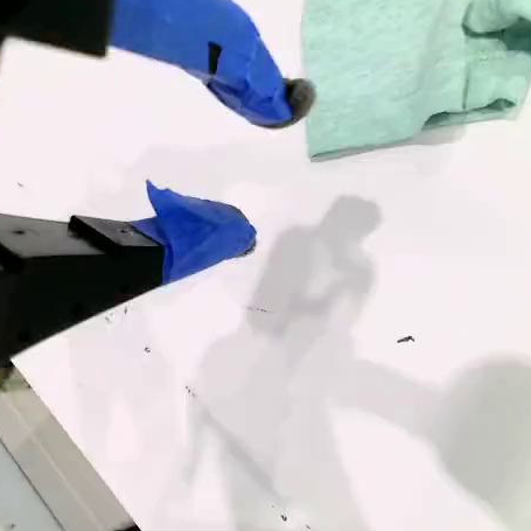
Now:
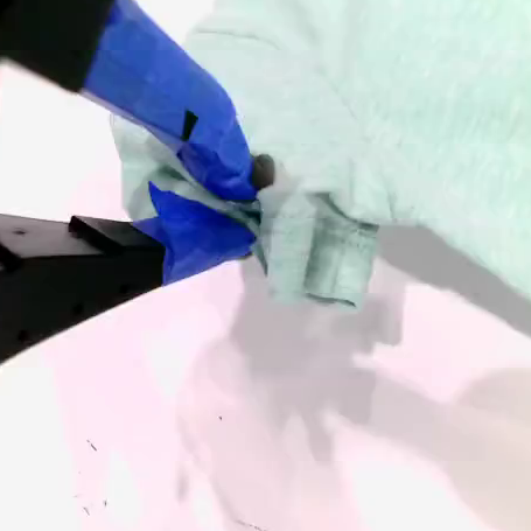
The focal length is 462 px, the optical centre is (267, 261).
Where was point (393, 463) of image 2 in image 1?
[404, 264]
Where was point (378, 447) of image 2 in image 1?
[392, 249]
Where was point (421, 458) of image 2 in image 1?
[431, 255]
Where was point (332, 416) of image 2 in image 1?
[351, 224]
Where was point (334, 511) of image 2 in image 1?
[344, 316]
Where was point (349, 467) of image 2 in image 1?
[362, 272]
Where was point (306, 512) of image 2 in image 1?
[317, 320]
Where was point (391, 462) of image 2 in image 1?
[402, 263]
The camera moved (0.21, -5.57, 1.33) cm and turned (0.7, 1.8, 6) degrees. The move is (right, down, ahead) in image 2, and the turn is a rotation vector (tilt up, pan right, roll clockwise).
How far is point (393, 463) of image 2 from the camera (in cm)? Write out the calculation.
Same point in image 1: (404, 264)
Lens distortion: small
With the camera's turn undone = (404, 264) rotated by (-0.7, -1.8, -6) degrees = (388, 256)
Disparity in y = 256 - 463 = -207 px
Pixels from centre = 256 - 261 = -5 px
Depth = (focal length · move down - pixels from centre · move ahead) / disparity = (462 · (-5.57) - (-5) · 1.33) / (-207) = (-2573.34 - (-6.65)) / (-207) = -2566.69 / (-207) = 12.4 cm
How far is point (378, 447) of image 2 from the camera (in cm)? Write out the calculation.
Same point in image 1: (392, 249)
Lens distortion: small
With the camera's turn undone = (392, 249) rotated by (-0.7, -1.8, -6) degrees = (375, 243)
Disparity in y = 243 - 447 = -204 px
Pixels from centre = 243 - 261 = -18 px
Depth = (focal length · move down - pixels from centre · move ahead) / disparity = (462 · (-5.57) - (-18) · 1.33) / (-204) = (-2573.34 - (-23.94)) / (-204) = -2549.4 / (-204) = 12.5 cm
